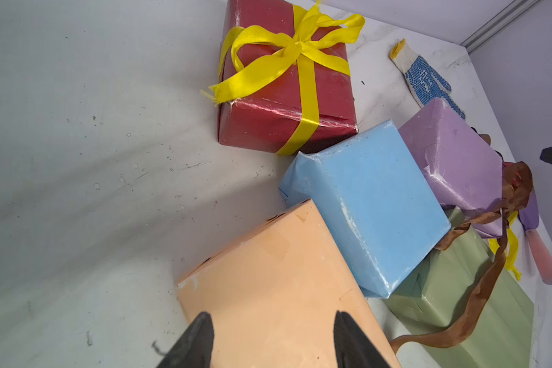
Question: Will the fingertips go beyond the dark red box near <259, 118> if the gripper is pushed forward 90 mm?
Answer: No.

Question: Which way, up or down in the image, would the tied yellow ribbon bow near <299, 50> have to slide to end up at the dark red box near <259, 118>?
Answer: Down.

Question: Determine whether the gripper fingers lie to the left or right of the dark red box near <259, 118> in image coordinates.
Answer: Right.

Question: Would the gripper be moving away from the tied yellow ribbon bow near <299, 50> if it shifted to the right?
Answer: No.

